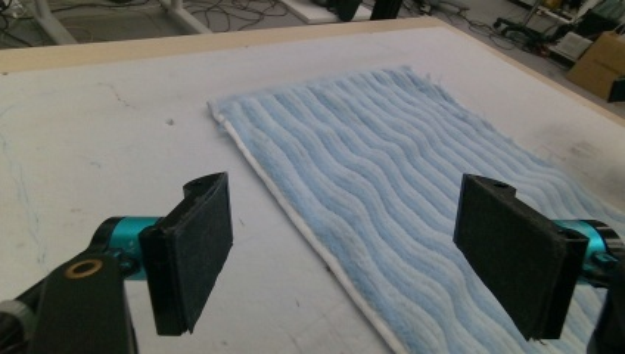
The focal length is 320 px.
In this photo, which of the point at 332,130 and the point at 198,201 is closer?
the point at 198,201

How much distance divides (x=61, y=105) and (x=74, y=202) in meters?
0.092

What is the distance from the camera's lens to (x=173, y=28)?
5.461ft

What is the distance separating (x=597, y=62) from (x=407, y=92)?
2.890 metres

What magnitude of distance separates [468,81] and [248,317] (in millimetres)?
400

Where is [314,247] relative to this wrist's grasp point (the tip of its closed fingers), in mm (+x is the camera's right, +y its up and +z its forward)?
(-8, -33, 74)

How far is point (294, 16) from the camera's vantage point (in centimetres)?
217.0

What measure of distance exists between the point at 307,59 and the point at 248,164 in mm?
182

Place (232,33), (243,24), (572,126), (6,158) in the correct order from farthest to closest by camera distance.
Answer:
(243,24), (572,126), (232,33), (6,158)

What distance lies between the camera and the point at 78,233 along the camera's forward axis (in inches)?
6.36

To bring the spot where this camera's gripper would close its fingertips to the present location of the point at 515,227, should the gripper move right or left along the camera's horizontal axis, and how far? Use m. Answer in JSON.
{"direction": "right", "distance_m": 0.040}

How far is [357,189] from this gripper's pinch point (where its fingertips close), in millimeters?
117

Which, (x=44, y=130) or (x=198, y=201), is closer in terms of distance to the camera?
(x=198, y=201)

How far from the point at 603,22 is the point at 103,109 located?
3597mm

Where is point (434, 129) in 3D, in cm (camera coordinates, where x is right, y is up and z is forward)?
(11.8, 4.7, 31.0)

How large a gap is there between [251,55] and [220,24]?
1753 millimetres

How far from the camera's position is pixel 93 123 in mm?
216

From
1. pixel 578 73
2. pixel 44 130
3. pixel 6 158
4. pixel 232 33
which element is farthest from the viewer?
pixel 578 73

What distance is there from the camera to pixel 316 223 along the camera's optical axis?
200 mm

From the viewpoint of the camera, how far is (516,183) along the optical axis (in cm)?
28.0

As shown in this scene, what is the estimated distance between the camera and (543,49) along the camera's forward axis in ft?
8.946

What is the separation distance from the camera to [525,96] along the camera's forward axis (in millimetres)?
426

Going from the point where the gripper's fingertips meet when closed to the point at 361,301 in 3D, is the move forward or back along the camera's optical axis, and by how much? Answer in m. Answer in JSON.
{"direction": "forward", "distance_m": 0.057}

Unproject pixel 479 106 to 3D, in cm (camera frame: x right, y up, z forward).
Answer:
(19.4, 8.2, 37.0)

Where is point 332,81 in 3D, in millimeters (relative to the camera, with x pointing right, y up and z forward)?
(20, 98, 330)

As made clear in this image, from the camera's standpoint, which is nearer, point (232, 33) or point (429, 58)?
point (232, 33)

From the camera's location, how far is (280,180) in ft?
0.716
